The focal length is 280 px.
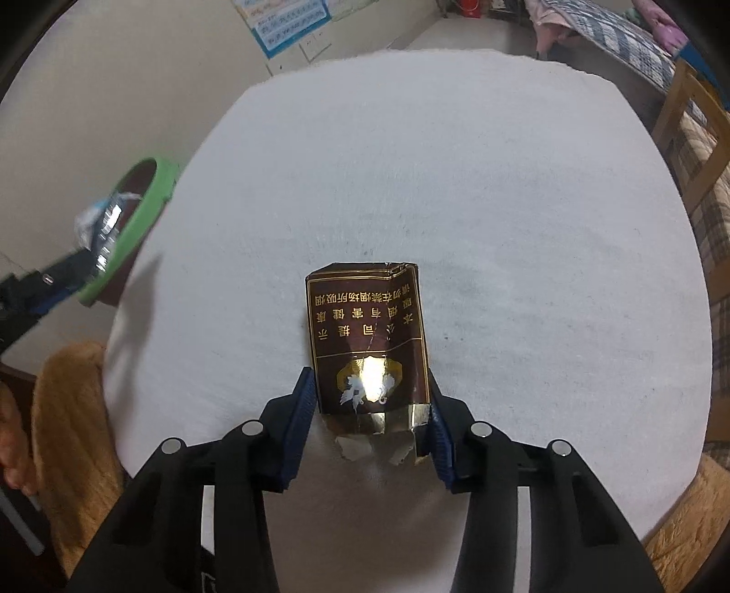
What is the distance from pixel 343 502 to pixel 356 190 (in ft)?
0.62

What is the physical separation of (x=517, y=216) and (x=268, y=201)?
0.577ft

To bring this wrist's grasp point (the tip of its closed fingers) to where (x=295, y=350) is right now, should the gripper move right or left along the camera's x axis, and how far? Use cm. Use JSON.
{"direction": "left", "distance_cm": 4.0}

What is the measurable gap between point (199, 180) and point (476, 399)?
0.33 m

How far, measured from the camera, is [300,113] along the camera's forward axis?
0.771 feet

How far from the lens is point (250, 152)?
0.770 ft

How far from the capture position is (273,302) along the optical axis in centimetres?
16.6

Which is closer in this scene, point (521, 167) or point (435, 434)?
point (435, 434)

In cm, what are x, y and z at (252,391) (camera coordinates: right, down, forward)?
(-6.6, 4.9, 15.1)

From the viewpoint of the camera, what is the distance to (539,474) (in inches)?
2.39

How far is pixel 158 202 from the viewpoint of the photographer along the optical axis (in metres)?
0.25

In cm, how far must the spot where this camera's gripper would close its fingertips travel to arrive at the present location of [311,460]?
5.2

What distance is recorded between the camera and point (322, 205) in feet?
0.59

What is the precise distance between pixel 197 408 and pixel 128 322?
0.489 feet

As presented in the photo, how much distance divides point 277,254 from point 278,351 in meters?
0.07

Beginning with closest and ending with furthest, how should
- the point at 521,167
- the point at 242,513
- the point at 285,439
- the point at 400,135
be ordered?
the point at 242,513 → the point at 285,439 → the point at 521,167 → the point at 400,135

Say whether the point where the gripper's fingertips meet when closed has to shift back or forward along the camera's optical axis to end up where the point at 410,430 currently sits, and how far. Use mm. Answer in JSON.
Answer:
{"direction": "back", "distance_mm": 34}

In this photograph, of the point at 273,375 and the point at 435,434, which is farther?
the point at 273,375

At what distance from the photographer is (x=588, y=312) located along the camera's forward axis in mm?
114

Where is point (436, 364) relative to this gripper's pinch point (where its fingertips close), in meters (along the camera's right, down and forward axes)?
(0.033, -0.009, 0.000)

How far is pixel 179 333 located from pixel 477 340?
206 millimetres

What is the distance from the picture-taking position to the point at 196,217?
8.85 inches

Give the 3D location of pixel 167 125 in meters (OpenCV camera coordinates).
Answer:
(-0.446, -0.410, 0.412)

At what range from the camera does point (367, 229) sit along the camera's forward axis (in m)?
0.16

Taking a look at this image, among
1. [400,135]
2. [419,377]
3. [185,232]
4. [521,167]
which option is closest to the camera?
[419,377]

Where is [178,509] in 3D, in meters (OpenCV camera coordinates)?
(-0.046, 0.050, 0.044)

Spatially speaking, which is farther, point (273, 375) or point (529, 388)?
point (273, 375)
